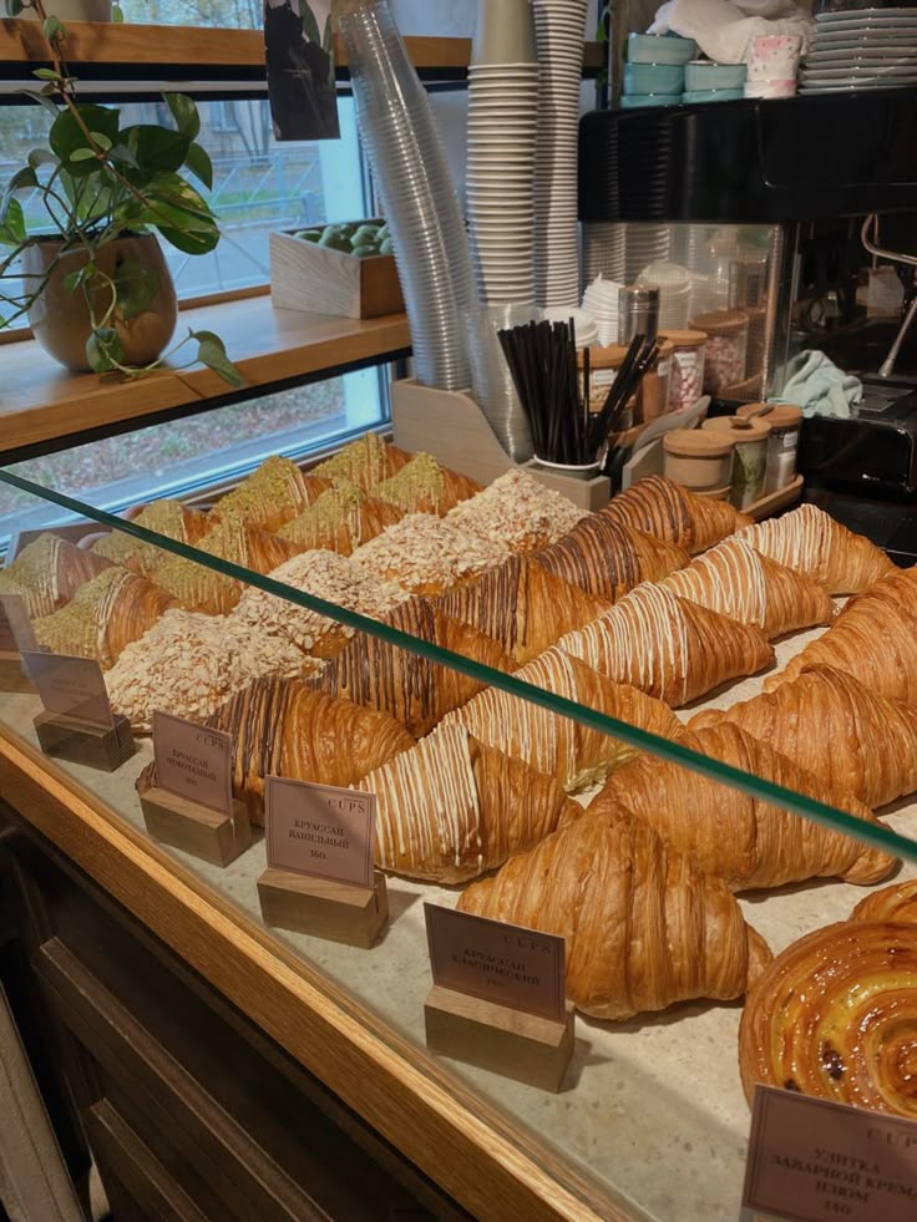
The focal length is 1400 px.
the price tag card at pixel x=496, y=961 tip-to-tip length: 71 mm
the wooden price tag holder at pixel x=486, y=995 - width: 77 mm
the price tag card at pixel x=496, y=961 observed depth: 656 mm
